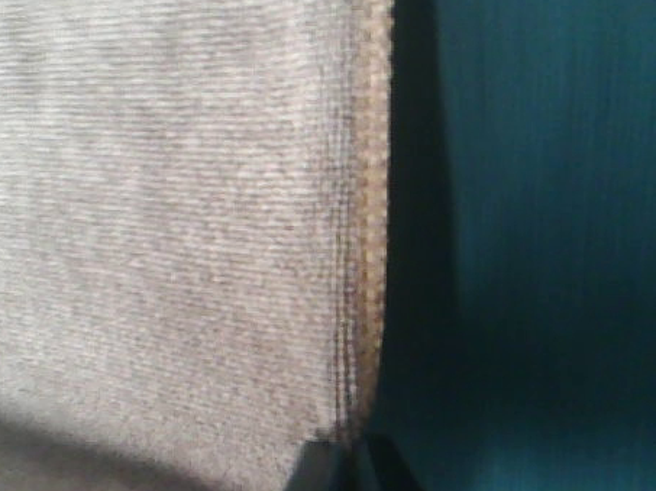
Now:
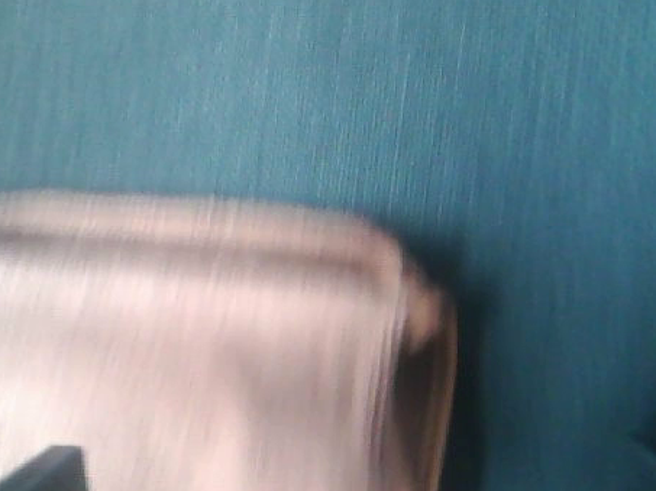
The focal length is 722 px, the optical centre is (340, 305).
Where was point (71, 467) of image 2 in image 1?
on the gripper
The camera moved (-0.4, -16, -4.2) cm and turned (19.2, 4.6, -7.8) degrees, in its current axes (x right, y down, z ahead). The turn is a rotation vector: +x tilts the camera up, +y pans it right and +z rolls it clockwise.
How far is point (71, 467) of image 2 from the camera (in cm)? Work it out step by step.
Match in image 1: it moves with the camera, so can't triangulate
Depth by eye ≈ 11.3 cm
